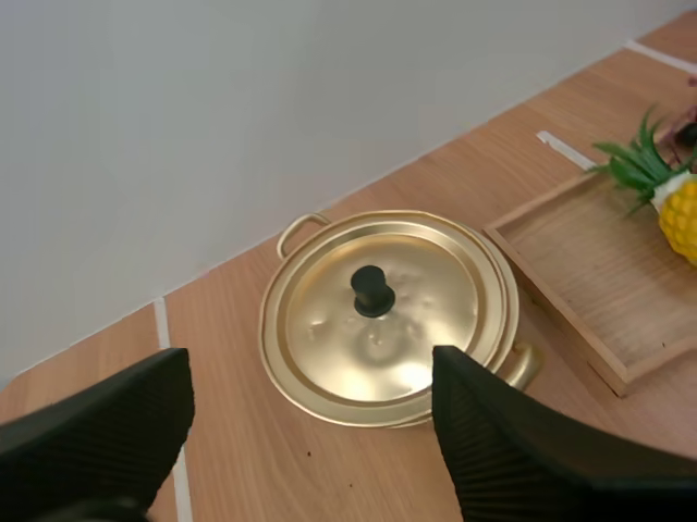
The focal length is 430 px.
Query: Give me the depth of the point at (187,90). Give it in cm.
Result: 33.8 cm
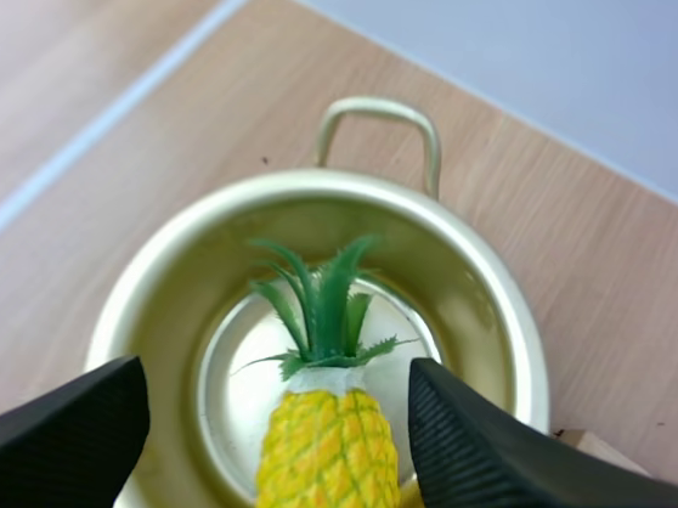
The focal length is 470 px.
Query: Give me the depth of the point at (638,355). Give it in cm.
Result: 23.8 cm
